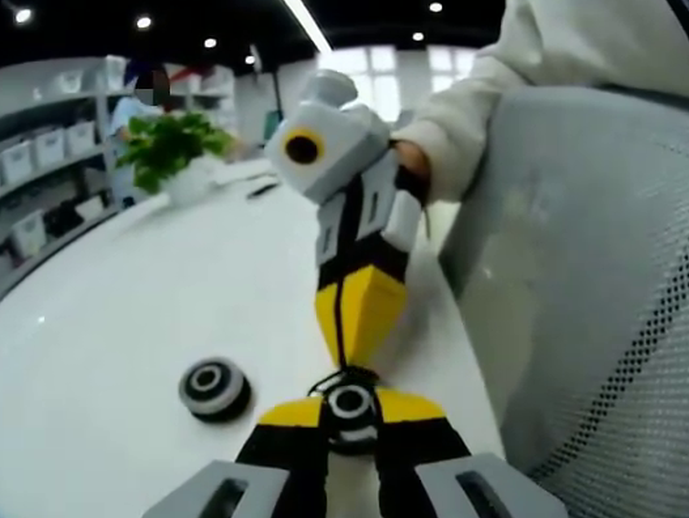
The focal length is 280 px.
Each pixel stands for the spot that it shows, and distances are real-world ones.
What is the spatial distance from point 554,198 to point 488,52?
0.248 meters

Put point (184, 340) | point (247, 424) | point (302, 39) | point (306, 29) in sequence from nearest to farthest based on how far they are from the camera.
point (247, 424) → point (184, 340) → point (306, 29) → point (302, 39)

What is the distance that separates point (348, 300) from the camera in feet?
0.452

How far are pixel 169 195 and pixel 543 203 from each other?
33.85 inches

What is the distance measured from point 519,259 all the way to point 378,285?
117mm

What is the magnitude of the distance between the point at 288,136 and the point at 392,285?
11.6cm

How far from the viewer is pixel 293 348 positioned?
0.181 metres

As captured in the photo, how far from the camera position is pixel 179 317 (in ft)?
0.735

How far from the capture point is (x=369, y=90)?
13.463 feet

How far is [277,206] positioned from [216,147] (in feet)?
1.209

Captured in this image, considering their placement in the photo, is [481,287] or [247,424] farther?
[481,287]

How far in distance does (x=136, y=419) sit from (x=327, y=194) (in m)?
0.214

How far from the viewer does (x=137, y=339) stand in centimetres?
19.6

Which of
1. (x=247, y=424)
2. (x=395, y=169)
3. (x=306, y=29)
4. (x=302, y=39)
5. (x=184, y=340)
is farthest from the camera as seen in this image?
(x=302, y=39)

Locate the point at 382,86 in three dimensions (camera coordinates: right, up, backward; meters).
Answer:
(0.646, 2.936, -4.067)

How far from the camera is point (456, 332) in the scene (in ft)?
0.579

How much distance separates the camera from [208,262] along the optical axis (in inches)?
12.76

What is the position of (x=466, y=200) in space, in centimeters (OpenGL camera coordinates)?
(12.5, 6.0, -26.3)

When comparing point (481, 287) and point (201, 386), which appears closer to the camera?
point (201, 386)

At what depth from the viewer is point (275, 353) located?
0.583 feet

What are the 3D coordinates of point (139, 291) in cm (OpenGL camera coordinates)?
(-25.6, -3.8, -27.7)

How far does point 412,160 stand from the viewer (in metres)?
0.201
